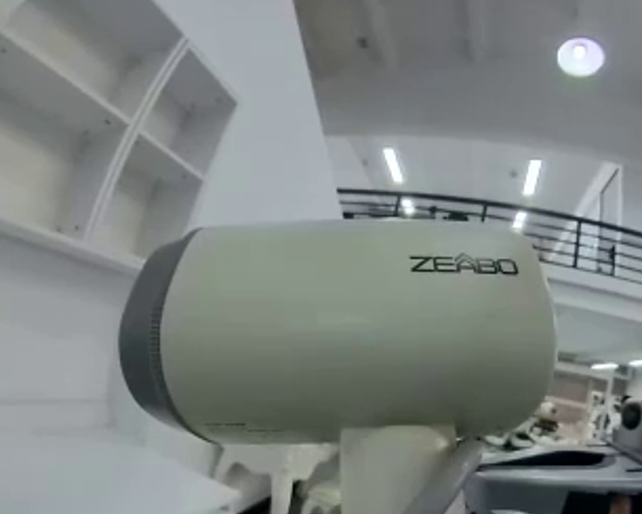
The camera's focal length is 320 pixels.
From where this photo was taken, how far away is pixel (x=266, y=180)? ~1.72 meters.
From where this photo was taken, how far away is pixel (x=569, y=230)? ~3.96 meters.
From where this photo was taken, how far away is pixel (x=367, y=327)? ~0.09 meters.
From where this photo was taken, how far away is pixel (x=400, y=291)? ~0.09 meters.
